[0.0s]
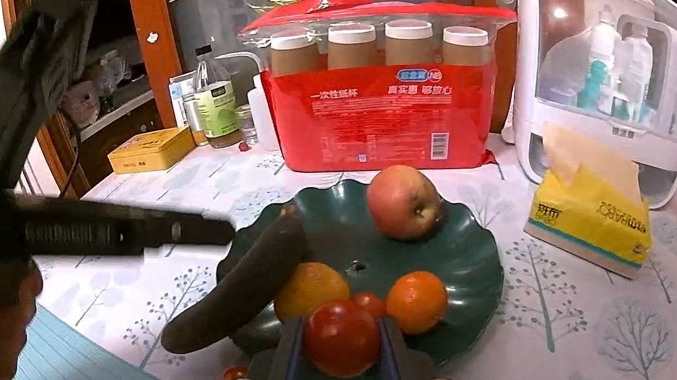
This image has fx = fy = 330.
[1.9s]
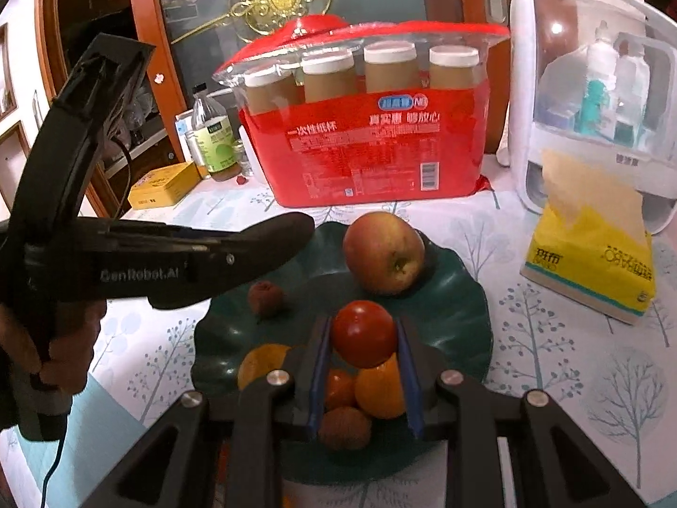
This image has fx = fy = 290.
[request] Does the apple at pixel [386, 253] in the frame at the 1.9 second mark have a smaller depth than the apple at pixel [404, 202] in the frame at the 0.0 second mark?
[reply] Yep
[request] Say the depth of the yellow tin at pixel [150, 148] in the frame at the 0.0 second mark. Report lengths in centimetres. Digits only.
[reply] 53.3
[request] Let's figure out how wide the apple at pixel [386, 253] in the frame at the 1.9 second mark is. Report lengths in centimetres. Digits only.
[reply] 6.3
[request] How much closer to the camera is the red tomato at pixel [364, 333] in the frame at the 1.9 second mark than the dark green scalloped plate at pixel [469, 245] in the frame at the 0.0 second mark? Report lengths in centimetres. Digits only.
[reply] 17.8
